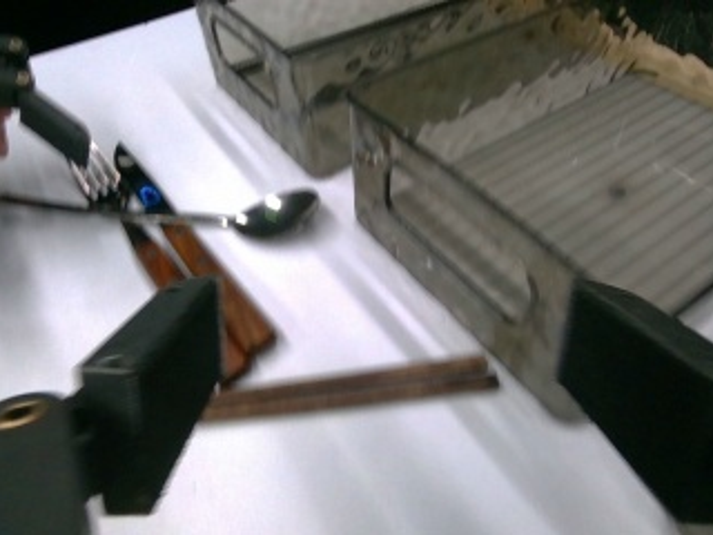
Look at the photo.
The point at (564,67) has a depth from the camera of 30.0 cm.
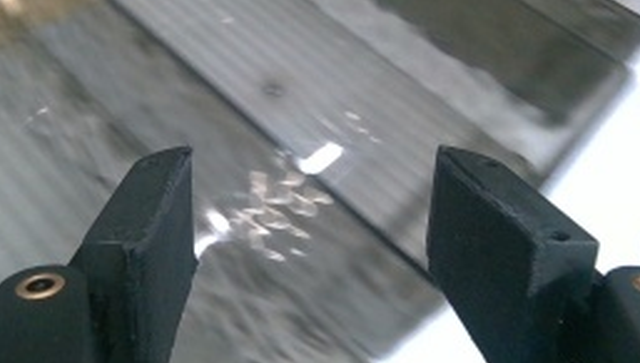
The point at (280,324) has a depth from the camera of 16.5 cm.
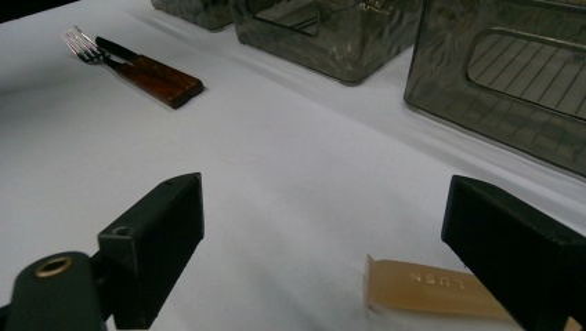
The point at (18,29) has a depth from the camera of 40.0 cm.
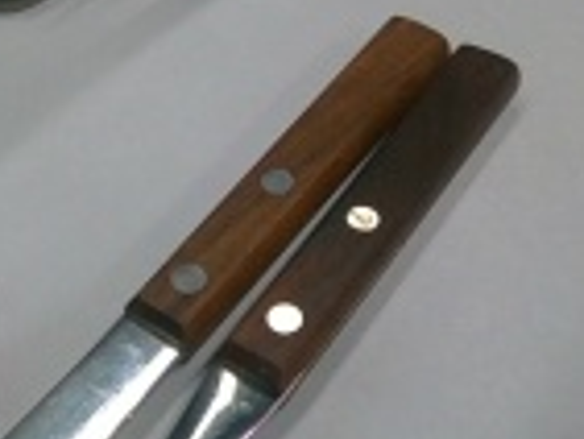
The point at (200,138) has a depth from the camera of 18.7 cm.
